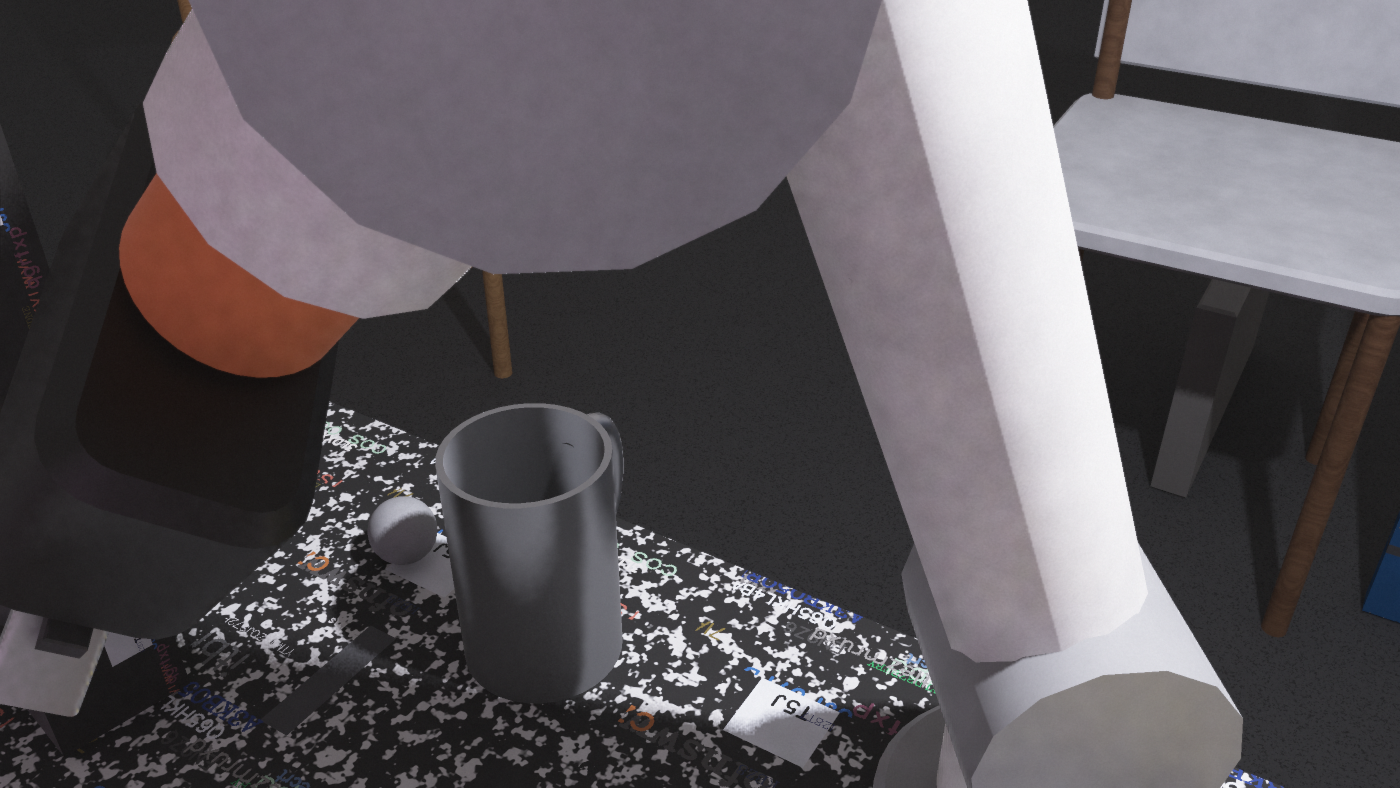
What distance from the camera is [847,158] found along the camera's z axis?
0.258 metres

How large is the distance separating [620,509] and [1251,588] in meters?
0.796

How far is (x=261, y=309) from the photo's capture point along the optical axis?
0.212 m

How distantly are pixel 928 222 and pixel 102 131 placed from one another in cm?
289.1

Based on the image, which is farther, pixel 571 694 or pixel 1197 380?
pixel 1197 380

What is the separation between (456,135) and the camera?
14.7 centimetres

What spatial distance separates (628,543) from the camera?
59.5 cm

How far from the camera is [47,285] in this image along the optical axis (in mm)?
268

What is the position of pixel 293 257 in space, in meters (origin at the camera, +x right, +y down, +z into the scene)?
(-0.063, -0.021, 0.190)

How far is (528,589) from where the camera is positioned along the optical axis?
475 mm

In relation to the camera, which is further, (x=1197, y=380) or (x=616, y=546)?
(x=1197, y=380)

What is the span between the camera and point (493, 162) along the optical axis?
149mm

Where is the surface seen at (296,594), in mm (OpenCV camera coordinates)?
(-188, 93, 566)

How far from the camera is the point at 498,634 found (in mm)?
491

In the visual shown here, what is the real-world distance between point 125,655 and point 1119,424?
1.542 m

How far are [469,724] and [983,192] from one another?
0.338 meters

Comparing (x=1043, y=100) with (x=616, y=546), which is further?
(x=616, y=546)
